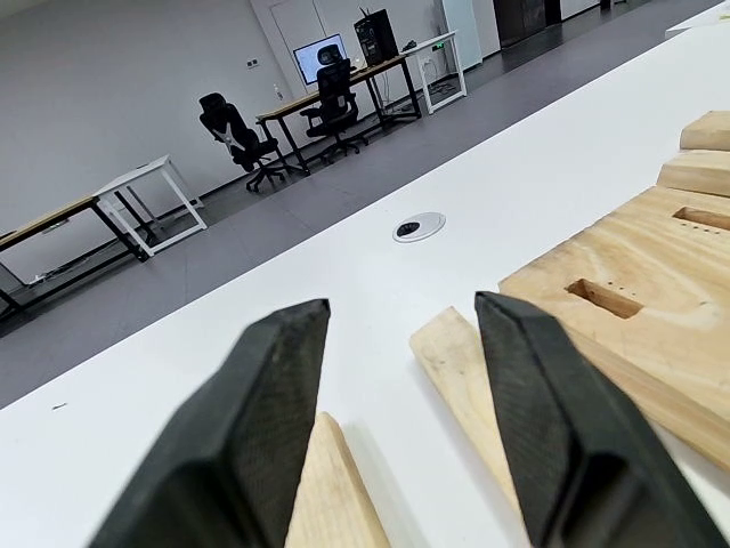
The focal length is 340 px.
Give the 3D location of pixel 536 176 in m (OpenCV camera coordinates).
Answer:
(0.165, -0.127, 0.379)

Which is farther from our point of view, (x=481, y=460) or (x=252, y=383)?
(x=481, y=460)

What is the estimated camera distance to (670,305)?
0.518 feet

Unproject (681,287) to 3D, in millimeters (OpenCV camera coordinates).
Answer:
(140, -2, 164)

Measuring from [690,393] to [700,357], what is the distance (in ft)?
0.059

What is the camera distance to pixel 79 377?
14.24 inches

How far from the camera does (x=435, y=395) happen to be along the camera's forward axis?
0.641 ft

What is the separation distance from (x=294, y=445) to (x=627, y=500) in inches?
2.35

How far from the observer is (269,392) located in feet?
0.207

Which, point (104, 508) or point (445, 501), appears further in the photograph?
point (104, 508)

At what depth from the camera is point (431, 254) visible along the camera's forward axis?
1.076 feet

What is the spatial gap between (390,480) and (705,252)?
0.642 feet

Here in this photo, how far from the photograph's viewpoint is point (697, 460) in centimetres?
12.9

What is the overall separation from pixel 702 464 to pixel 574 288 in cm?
9.4

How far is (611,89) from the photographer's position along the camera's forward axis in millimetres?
516

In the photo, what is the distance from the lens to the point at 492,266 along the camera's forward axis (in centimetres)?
28.0

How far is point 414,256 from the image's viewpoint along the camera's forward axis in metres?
0.334

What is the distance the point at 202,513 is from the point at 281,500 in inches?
0.72

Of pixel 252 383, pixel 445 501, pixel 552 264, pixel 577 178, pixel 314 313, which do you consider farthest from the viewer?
pixel 577 178

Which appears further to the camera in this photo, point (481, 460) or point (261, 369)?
point (481, 460)

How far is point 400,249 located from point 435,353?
16.9cm

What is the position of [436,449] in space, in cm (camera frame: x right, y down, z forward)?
(2.5, 7.8, 17.1)

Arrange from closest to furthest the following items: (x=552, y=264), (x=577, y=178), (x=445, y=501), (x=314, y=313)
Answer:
(x=314, y=313) → (x=445, y=501) → (x=552, y=264) → (x=577, y=178)
